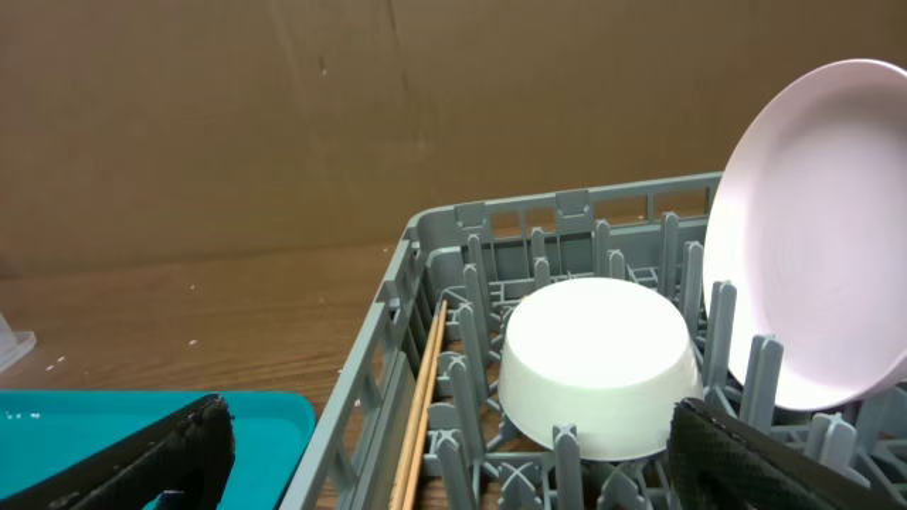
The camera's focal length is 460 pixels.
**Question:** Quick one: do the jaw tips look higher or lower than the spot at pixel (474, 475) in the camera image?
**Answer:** Higher

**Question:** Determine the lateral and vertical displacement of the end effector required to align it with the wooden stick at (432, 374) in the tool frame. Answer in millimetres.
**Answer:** Left 14 millimetres / down 161 millimetres

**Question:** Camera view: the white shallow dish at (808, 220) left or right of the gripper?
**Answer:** Right

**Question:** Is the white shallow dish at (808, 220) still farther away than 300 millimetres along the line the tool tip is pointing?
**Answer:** No

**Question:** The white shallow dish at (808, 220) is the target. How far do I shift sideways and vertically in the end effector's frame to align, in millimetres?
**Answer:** Right 205 millimetres / down 20 millimetres

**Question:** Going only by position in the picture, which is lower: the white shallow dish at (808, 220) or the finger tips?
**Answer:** The finger tips

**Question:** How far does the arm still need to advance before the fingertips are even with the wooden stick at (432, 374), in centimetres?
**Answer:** 21.2 centimetres

